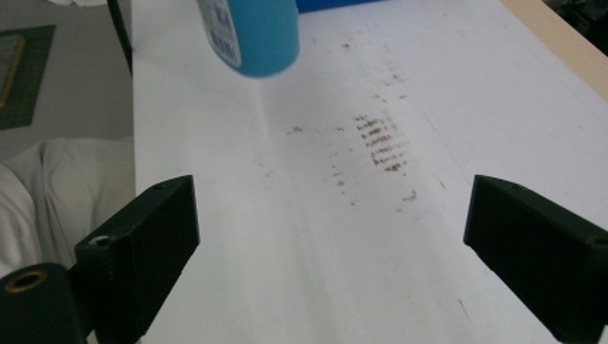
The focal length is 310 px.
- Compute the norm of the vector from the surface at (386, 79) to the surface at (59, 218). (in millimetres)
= 451
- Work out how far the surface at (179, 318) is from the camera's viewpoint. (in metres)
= 0.233
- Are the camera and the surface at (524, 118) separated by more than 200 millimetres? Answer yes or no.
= yes
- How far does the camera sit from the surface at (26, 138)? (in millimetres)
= 1141
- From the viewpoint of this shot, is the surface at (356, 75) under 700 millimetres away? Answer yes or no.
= yes
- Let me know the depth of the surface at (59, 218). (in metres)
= 0.407
